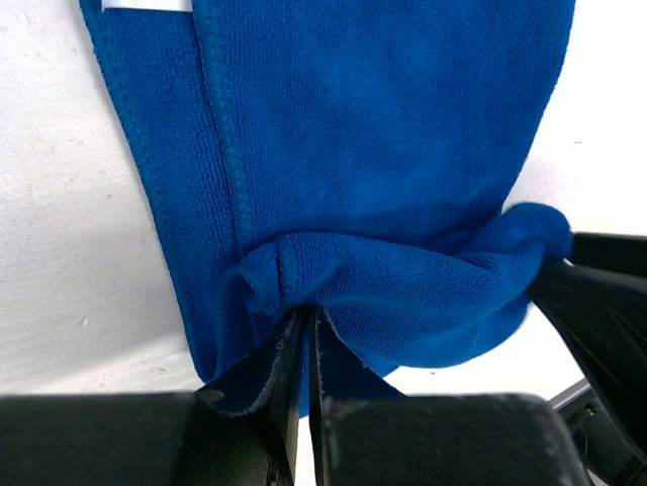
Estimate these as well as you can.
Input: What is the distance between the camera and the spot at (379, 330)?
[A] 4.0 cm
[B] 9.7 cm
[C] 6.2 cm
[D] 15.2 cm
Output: D
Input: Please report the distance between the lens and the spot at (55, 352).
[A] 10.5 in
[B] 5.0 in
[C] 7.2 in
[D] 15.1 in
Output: B
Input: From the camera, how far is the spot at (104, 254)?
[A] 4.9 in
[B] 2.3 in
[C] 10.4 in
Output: A
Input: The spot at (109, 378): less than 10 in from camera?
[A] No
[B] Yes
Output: B
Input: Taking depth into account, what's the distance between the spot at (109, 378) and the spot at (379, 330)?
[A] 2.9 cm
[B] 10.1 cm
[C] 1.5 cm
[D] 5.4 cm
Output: B
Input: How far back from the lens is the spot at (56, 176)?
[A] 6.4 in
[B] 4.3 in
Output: B
